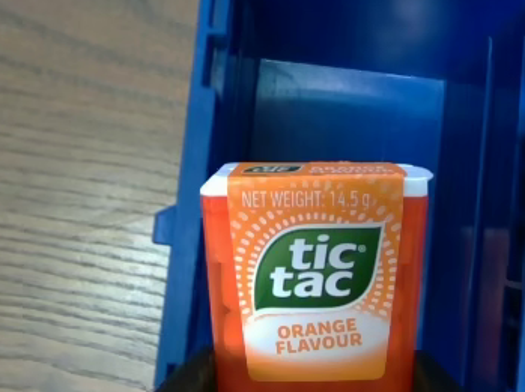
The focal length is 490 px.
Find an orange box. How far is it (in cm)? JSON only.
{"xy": [316, 223], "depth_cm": 8.0}
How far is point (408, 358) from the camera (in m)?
0.086
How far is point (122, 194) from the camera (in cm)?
20.2
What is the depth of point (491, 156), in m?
0.151
